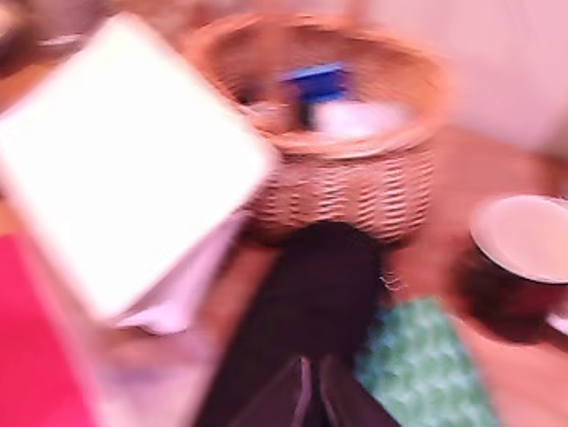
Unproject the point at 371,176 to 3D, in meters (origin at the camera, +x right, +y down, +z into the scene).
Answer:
(0.061, -0.026, 0.513)

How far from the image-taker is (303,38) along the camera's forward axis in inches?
25.02

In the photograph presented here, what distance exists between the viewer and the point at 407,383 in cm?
44.7

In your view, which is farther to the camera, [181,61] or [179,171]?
[181,61]

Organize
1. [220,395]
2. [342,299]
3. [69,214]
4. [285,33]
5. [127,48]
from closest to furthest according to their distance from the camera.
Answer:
[220,395], [342,299], [69,214], [127,48], [285,33]

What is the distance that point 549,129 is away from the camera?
682 mm

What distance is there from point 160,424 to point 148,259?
0.340 feet

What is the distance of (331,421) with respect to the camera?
0.346 ft

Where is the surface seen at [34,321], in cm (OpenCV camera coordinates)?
(-17.3, 7.5, 51.6)

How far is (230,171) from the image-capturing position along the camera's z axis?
48.2cm

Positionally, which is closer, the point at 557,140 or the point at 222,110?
the point at 222,110

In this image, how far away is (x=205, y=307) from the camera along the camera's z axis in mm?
535

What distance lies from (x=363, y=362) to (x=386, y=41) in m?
0.282

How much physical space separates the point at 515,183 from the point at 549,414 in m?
0.238

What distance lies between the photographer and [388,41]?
0.606 meters

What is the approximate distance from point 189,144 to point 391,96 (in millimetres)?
207

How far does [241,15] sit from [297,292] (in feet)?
0.862

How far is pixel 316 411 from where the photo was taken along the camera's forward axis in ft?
0.379

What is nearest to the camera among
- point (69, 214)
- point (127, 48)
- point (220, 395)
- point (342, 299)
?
point (220, 395)

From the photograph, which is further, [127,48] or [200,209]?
[127,48]

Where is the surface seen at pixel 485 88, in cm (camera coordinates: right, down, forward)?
(18.9, -11.6, 68.7)

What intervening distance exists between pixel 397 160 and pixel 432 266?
0.111 meters

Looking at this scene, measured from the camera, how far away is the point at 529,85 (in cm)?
66.3
